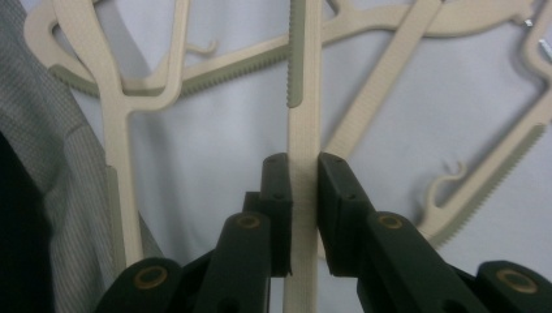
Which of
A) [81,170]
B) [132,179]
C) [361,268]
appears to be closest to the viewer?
[361,268]

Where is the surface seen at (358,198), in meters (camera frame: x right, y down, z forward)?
(0.022, 0.011, 0.073)

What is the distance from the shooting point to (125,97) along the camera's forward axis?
0.127 meters

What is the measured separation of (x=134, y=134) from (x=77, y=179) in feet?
0.238

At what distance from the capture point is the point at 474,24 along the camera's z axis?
0.465ft

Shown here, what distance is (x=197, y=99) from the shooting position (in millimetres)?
136

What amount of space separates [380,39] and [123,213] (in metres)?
0.142

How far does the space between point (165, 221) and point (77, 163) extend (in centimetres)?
8.6

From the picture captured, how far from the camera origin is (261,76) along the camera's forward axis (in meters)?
0.138

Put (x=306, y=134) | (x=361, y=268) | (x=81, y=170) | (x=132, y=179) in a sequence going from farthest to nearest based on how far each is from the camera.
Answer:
(x=81, y=170) > (x=132, y=179) > (x=306, y=134) > (x=361, y=268)

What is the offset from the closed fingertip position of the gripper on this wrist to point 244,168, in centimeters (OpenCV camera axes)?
(-2.4, -0.1, 2.4)

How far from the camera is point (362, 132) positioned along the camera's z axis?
0.452 ft

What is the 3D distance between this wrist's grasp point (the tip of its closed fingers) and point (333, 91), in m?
0.051

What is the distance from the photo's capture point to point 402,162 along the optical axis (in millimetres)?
139

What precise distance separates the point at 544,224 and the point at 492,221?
26 mm

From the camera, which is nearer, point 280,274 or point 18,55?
point 280,274

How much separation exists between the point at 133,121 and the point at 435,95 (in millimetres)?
149

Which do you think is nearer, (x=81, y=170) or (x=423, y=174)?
(x=423, y=174)

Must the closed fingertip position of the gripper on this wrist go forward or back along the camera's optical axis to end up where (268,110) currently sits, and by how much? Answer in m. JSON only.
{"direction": "forward", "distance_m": 0.025}

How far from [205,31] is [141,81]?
0.127 ft

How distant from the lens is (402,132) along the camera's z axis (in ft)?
0.458

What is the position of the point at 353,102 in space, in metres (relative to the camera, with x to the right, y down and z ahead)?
(0.038, -0.026, 0.137)

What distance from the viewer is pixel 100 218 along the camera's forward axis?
173mm

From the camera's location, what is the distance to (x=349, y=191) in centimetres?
7.7

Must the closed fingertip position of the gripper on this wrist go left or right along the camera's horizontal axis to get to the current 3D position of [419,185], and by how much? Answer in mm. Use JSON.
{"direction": "right", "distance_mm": 62}

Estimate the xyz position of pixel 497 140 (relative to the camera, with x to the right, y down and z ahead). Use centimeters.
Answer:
(11.3, -0.8, 14.2)
